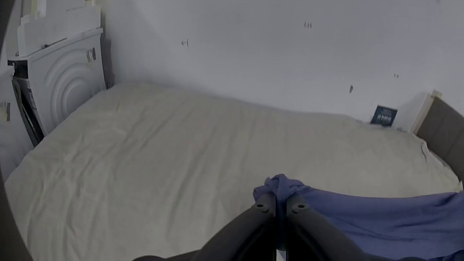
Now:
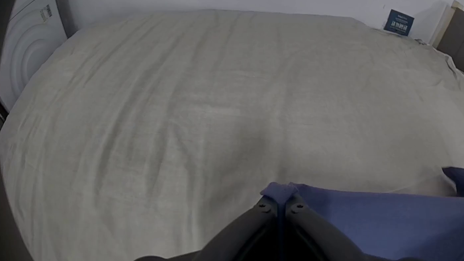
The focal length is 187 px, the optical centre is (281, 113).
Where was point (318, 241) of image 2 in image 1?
on the gripper
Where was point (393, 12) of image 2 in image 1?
[379, 107]
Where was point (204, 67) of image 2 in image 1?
[236, 159]
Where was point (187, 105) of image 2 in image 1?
[227, 185]
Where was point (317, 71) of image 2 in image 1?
[309, 168]
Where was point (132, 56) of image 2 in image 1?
[180, 135]
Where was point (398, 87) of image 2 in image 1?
[366, 178]
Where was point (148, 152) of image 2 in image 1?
[204, 210]
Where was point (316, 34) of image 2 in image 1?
[313, 135]
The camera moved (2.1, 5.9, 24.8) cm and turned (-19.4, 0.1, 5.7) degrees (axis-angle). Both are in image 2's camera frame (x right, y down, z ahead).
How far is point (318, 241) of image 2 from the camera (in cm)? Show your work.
Match in image 1: it moves with the camera, so can't triangulate
Depth by eye ~ 6.2 cm
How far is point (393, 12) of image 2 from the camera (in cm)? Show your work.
Match in image 1: (379, 107)
Lens distortion: too large to triangulate
Depth by eye ~ 76.7 cm
